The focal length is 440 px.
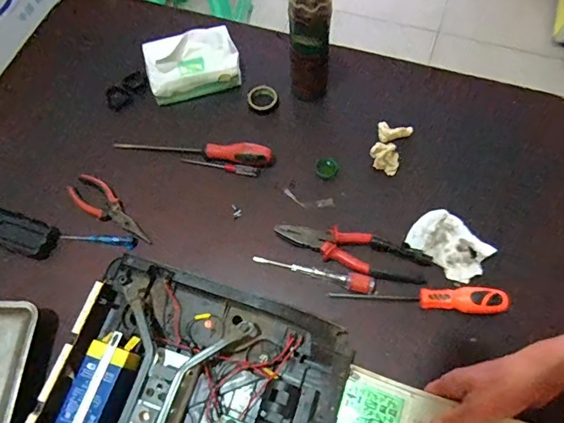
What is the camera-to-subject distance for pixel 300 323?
536 mm

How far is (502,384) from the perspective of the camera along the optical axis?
0.437 metres

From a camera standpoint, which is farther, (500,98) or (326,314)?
(500,98)

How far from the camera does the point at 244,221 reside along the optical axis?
641mm

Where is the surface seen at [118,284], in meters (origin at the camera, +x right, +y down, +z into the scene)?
(-0.209, 0.094, 0.569)

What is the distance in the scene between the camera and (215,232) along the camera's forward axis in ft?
2.086

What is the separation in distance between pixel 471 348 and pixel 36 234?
0.614 m

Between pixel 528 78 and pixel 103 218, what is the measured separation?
5.164 ft

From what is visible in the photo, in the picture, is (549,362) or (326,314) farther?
(326,314)

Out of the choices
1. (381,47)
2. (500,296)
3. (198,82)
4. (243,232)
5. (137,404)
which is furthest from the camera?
(381,47)

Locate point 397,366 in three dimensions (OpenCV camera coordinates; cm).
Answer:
(14.3, 19.1, 54.9)

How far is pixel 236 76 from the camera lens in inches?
28.22

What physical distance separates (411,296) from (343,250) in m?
0.105

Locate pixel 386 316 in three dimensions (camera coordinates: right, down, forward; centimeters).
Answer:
(13.5, 13.6, 57.4)

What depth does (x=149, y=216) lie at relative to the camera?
2.114ft

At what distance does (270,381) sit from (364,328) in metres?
0.140

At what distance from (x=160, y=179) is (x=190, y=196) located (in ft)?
0.177

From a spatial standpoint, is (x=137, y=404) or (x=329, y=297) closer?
(x=137, y=404)

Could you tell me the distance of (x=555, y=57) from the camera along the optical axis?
167.7 cm

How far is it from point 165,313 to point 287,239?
186 millimetres

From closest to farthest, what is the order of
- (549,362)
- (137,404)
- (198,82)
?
1. (549,362)
2. (137,404)
3. (198,82)

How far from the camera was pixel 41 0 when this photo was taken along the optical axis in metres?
1.227

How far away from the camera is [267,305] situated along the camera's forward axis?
53.7 centimetres
